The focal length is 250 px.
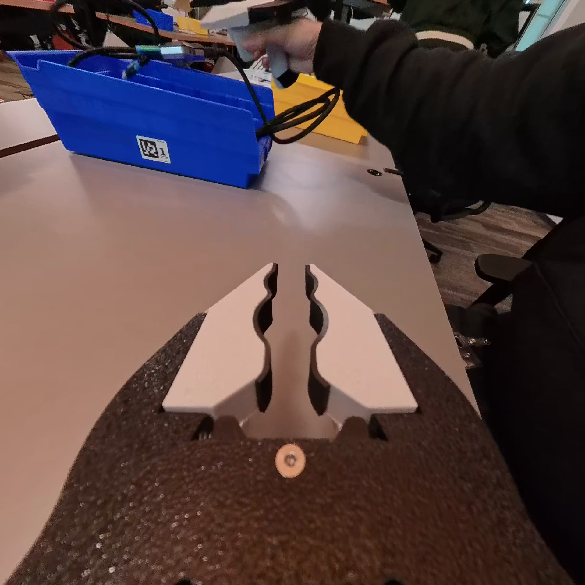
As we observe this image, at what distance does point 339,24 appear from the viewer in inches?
12.93

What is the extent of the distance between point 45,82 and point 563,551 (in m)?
0.668

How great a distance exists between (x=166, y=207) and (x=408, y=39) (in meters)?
0.371

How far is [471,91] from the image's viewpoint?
29.8 cm

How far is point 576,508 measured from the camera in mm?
181

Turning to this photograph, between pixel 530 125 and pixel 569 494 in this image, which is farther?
pixel 530 125

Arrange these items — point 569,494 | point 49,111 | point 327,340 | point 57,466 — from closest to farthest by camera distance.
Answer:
point 327,340, point 57,466, point 569,494, point 49,111

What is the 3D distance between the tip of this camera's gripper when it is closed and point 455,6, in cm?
131.0

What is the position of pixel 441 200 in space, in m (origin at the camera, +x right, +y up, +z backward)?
(0.689, 0.426, -1.132)

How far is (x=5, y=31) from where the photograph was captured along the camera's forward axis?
4.120 feet

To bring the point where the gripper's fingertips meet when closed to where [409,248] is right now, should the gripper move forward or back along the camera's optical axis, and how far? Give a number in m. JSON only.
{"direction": "forward", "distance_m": 0.194}

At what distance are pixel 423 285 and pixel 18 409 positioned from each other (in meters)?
0.360

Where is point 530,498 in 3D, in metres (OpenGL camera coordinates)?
(0.198, -0.171, -0.204)

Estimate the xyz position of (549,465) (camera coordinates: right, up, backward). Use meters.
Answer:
(0.210, -0.142, -0.201)

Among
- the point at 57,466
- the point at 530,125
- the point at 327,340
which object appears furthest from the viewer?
the point at 530,125

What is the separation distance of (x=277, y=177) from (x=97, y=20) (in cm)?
365.2

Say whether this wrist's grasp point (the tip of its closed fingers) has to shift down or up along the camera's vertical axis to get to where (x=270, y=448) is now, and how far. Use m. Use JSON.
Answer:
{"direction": "down", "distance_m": 0.047}

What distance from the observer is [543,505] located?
198mm

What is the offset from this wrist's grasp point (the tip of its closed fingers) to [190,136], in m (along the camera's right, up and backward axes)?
(-0.134, 0.190, -0.169)

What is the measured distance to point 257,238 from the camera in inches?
11.90

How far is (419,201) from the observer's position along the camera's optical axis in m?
1.238

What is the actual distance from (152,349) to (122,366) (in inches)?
0.82

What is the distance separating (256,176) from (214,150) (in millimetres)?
100

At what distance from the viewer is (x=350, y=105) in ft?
1.189

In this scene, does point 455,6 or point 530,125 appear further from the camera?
point 455,6

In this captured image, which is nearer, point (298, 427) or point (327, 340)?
point (327, 340)

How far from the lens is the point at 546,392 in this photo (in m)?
0.217
